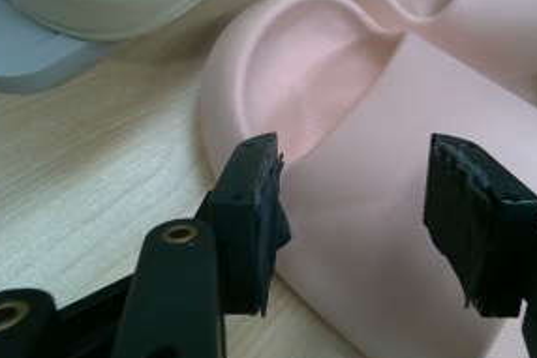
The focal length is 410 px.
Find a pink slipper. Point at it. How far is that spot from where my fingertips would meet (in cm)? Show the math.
Where the fingertips would meet: pixel (350, 184), depth ~ 11.2 cm
Pink slipper: pixel (331, 81), depth ~ 18.1 cm
Ahead = object depth - fingertip depth = 18.1 - 11.2 = 6.9 cm
Right of the fingertips ~ -0.2 cm
Down from the fingertips ~ -4.2 cm
Distance = sqrt(ahead**2 + right**2 + down**2) = sqrt(6.9**2 + (-0.2)**2 + (-4.2)**2) = 8.1 cm
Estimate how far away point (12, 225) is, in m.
0.135
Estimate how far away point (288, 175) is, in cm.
13.7
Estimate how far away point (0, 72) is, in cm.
14.1
